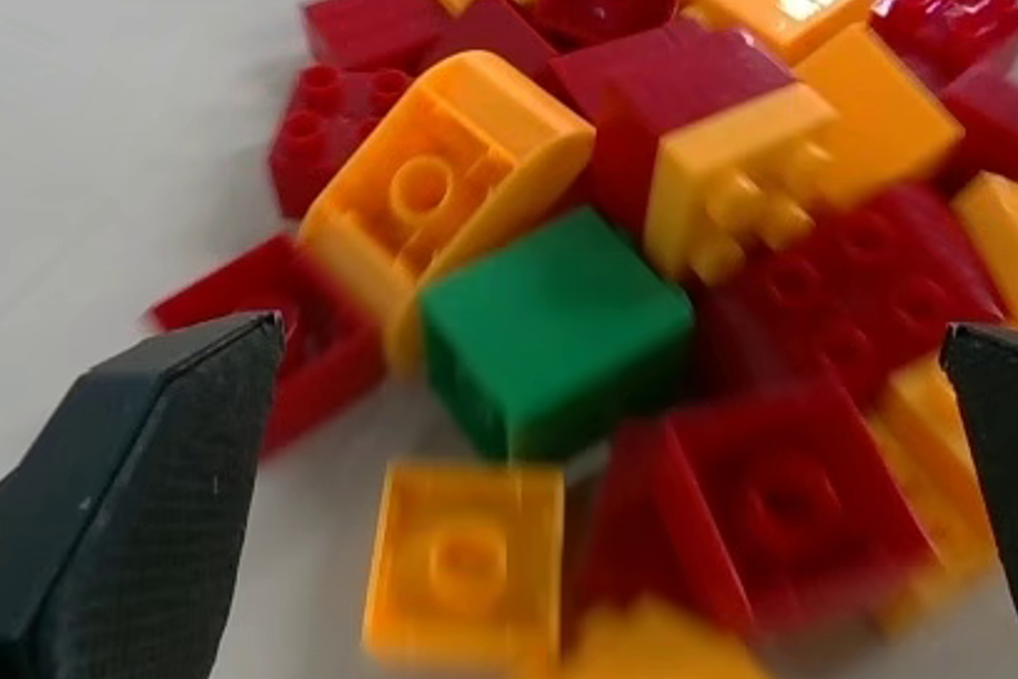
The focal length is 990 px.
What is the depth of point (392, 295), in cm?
17.2
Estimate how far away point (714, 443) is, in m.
0.147
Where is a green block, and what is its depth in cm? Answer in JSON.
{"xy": [552, 328], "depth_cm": 16.1}
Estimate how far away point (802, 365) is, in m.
0.159
